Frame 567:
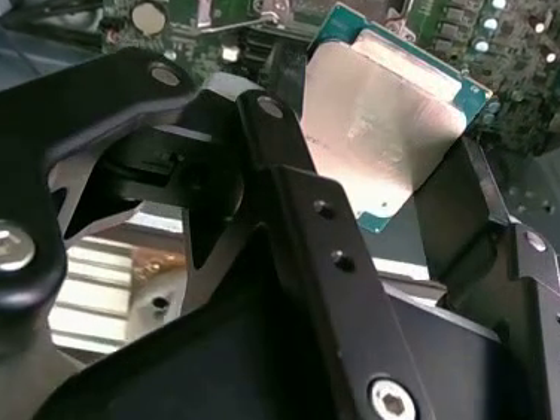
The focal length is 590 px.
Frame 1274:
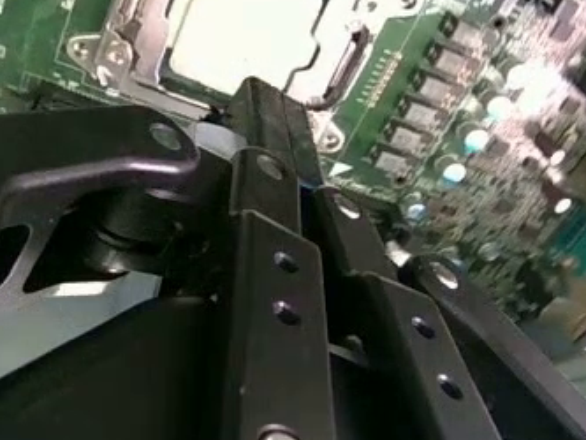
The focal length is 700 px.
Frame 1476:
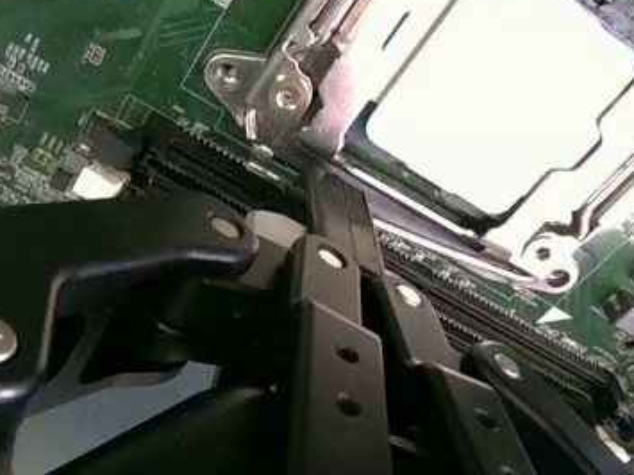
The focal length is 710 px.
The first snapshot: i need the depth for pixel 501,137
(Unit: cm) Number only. 39.3
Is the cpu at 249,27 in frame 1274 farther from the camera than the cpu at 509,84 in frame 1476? Yes
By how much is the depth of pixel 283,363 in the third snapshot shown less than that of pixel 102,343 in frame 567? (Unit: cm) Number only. 46.9
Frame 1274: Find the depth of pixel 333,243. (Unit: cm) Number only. 11.3
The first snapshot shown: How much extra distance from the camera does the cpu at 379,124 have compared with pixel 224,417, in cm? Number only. 7.9
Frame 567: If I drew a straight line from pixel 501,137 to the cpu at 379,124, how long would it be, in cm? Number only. 28.3
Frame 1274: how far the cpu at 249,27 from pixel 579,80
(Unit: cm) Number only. 11.7
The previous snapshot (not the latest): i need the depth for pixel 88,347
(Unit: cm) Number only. 7.4
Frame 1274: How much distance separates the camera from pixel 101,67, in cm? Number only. 22.5
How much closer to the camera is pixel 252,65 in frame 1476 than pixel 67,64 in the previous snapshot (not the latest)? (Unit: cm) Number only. 8.2
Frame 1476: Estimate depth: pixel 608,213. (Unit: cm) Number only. 16.0
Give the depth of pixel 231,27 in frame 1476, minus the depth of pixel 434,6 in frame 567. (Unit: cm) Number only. -20.0
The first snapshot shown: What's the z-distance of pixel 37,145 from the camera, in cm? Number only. 8.0
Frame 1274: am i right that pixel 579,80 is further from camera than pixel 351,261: Yes
